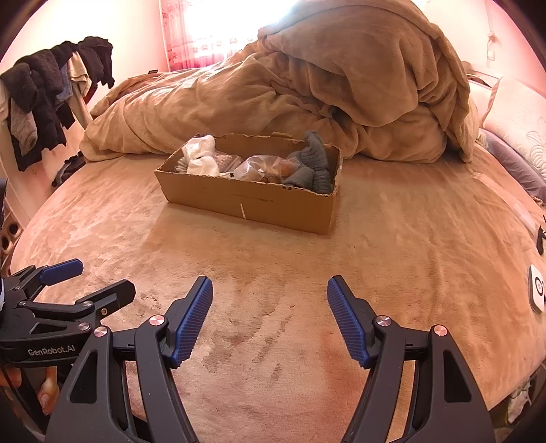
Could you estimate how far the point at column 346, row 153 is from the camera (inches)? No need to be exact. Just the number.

15

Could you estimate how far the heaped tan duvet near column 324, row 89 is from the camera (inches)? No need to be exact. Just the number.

13

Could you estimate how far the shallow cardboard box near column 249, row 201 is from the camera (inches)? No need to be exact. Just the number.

10

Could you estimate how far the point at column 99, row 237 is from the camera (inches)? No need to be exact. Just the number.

11

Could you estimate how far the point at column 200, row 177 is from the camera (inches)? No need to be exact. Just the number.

10

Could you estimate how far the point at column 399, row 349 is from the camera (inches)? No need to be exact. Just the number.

2

